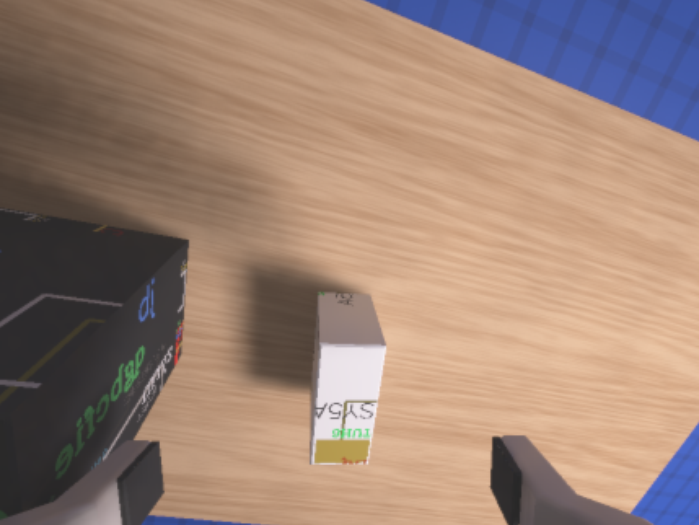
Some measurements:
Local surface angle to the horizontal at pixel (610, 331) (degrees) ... 0
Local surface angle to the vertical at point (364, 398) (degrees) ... 90
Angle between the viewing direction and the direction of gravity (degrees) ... 21
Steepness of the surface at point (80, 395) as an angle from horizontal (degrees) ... 90
